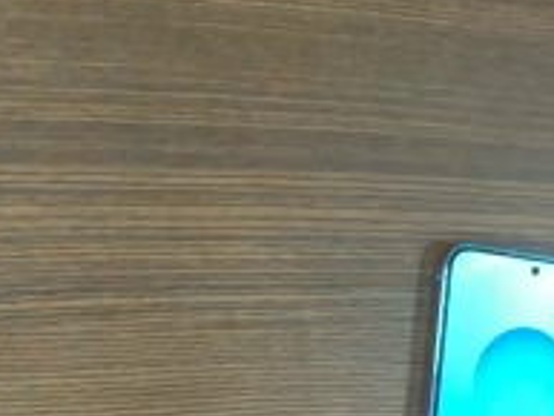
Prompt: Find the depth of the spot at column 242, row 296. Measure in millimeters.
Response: Its depth is about 310 mm.

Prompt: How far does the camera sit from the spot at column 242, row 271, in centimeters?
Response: Somewhere near 31.1 cm.

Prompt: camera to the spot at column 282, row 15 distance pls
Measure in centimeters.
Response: That's 32.8 cm.

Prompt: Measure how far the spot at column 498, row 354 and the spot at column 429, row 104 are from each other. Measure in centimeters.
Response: Looks like 9.2 cm.

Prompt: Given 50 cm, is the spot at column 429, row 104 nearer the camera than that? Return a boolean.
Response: true

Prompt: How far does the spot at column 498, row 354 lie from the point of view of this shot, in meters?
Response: Estimated at 0.332 m.

